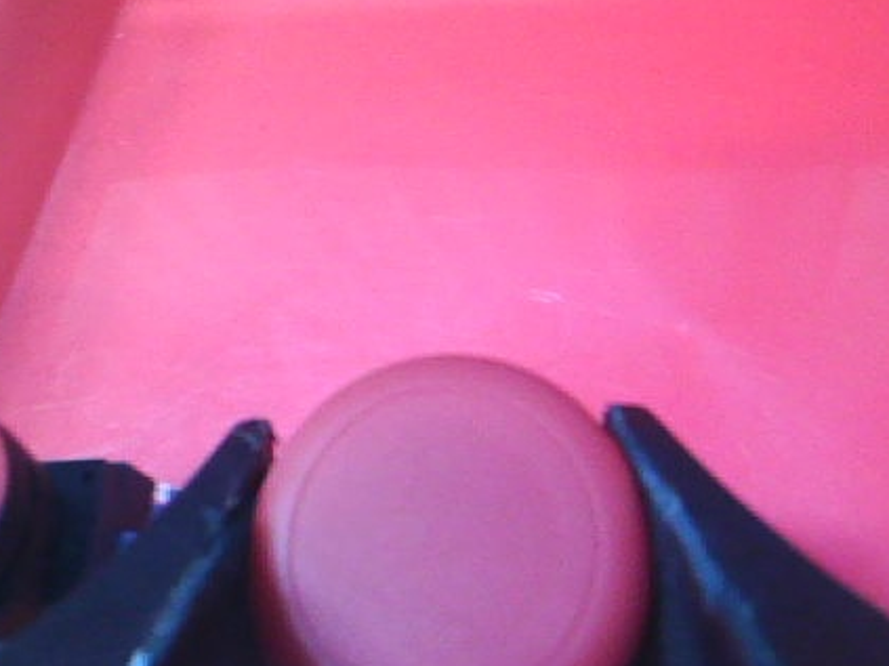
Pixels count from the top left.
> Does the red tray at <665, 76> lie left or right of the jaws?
right
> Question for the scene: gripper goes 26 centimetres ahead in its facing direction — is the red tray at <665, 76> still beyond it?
No.
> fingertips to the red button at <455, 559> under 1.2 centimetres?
No.
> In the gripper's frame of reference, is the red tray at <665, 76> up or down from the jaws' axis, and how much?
2.0 centimetres up.
